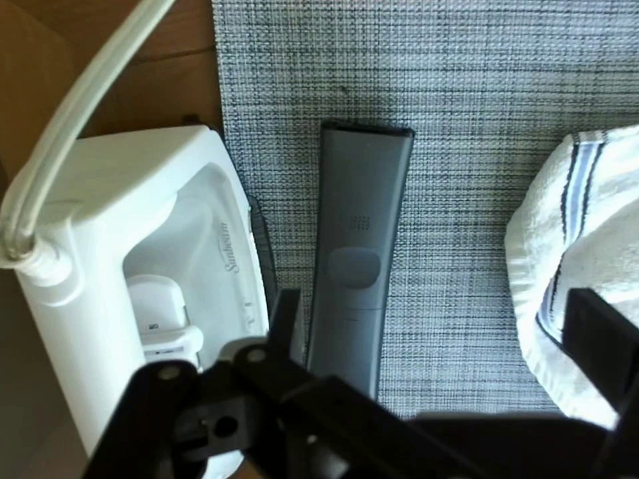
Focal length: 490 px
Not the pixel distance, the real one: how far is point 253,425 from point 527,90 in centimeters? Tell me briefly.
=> Around 24.7 cm.
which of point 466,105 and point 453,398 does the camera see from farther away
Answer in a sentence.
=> Point 453,398, it's more distant.
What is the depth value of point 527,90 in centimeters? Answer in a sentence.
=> Its depth is about 27.6 cm.
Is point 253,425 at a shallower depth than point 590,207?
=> Yes.
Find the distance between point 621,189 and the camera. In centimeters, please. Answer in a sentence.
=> I'd estimate 28.2 cm.
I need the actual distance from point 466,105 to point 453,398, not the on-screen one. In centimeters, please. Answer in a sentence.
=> That's roughly 20.9 cm.
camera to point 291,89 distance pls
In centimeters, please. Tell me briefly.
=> Approximately 28.2 cm.
